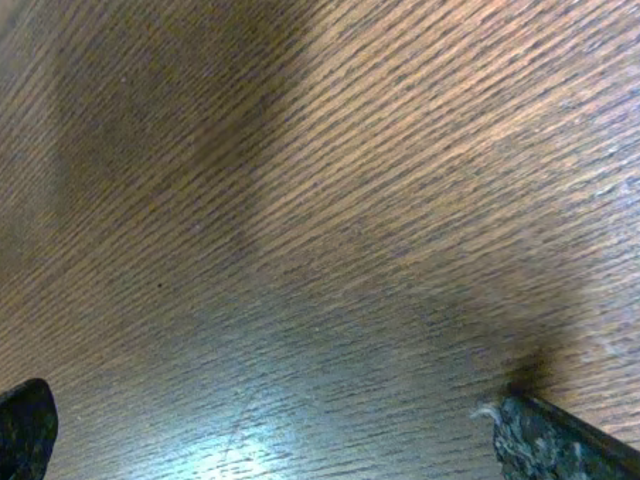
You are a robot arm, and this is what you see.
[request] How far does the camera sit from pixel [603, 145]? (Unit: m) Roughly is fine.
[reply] 0.08 meters
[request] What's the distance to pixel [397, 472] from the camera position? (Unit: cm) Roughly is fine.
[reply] 11 centimeters
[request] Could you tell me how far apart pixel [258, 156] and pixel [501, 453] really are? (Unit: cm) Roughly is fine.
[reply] 8 centimeters
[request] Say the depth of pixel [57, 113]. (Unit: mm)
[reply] 131 millimeters
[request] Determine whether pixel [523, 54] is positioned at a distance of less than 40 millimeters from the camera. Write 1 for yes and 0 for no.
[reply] 0
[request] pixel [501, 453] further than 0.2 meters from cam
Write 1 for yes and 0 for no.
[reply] 0
